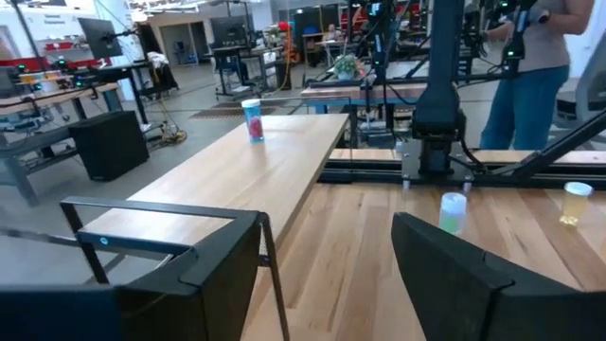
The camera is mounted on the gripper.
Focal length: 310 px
| measured depth of the shelf board at (256,170) | 0.4 meters. |
| measured depth of the person at (541,47) | 1.3 meters. |
| measured depth of point (96,128) | 2.6 meters. |
